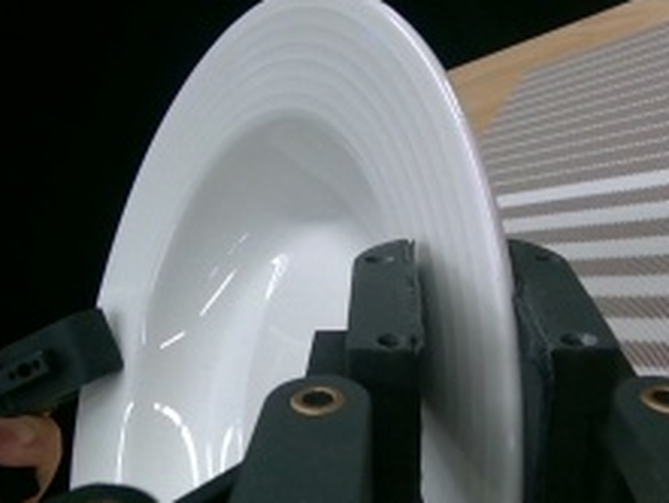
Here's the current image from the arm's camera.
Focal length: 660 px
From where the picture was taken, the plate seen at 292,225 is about 19.7 centimetres away.
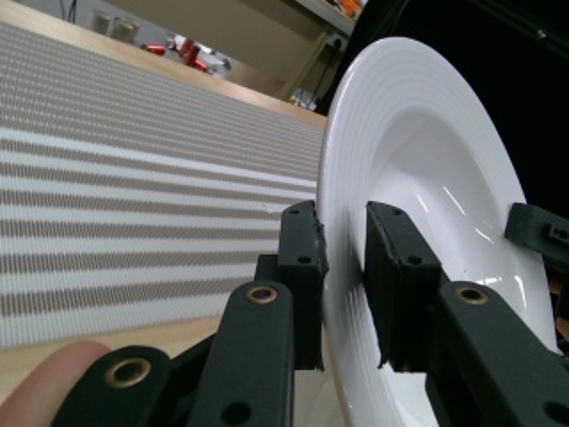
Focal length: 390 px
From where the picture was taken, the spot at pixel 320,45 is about 177.5 centimetres away.
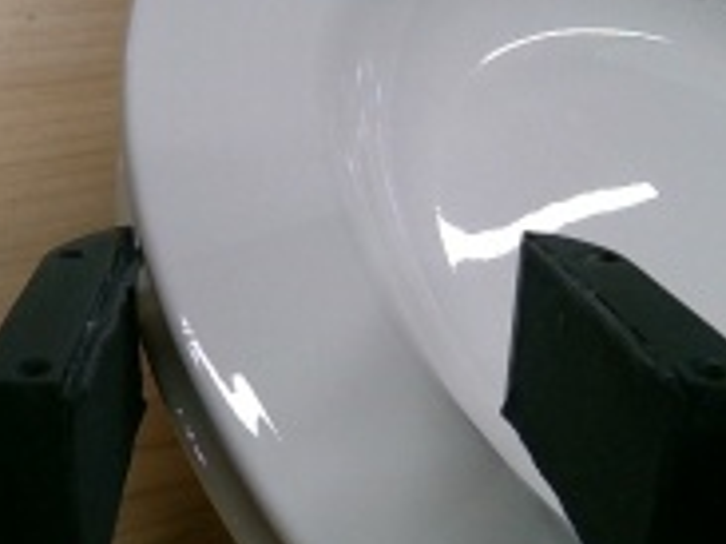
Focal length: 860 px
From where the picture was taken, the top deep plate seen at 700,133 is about 17.7 centimetres away.
